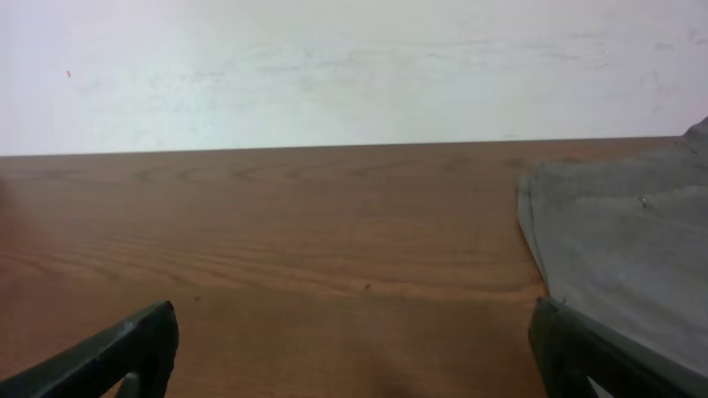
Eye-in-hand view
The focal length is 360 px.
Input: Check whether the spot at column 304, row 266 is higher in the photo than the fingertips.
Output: Yes.
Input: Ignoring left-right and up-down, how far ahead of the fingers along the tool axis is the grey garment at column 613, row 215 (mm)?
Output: 265 millimetres.
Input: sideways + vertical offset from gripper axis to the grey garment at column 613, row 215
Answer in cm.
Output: Right by 27.6 centimetres, down by 10.2 centimetres.
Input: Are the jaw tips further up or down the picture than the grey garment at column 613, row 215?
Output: Down.
